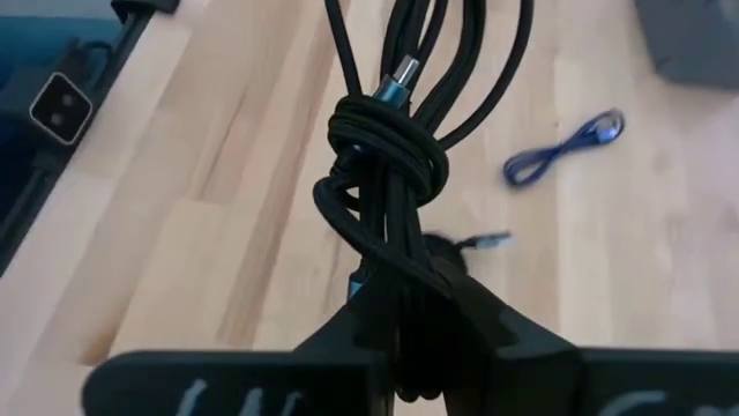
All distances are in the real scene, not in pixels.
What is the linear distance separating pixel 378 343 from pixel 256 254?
24.3cm

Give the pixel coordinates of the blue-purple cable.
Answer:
(566, 147)

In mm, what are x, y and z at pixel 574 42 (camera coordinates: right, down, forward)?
(231, -189, 420)

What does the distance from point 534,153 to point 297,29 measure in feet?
0.861

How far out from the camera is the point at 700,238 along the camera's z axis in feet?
1.127

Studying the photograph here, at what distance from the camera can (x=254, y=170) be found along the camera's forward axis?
31.3 centimetres

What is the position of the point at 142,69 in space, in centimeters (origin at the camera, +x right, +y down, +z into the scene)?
(-20.6, -12.6, 33.5)

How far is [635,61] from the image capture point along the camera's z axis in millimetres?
421

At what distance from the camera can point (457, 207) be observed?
324 mm

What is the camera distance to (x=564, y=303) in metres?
0.303

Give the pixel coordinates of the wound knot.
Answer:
(387, 151)

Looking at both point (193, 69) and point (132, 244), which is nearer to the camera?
point (132, 244)

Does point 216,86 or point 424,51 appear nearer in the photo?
point 424,51

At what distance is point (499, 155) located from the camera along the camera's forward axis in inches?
13.76

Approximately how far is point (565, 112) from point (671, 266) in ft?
0.563

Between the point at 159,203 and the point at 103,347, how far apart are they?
10.7 centimetres

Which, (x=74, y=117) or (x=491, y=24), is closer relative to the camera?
(x=74, y=117)

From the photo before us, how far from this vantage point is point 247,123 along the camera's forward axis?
0.328m

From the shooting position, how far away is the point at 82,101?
0.969ft
